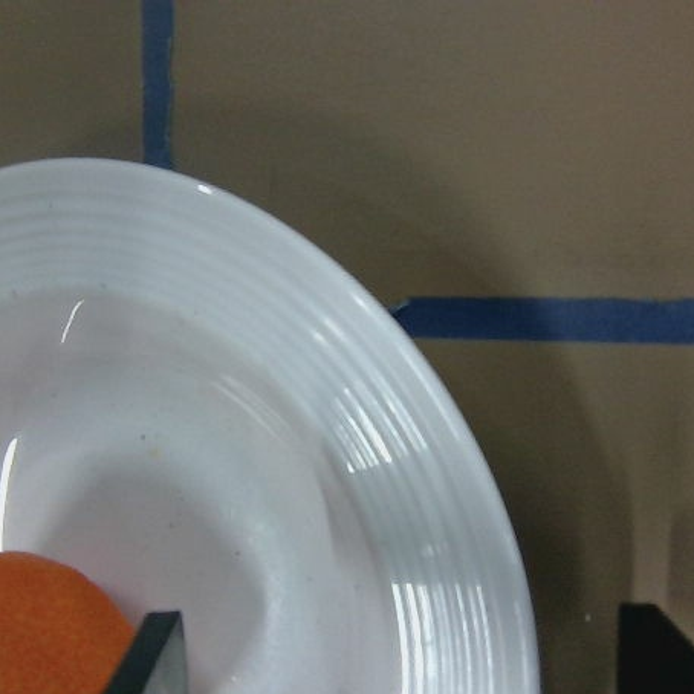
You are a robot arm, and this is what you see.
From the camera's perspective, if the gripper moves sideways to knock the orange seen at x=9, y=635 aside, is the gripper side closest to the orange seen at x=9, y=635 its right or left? left
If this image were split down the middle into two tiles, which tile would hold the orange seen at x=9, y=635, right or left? left
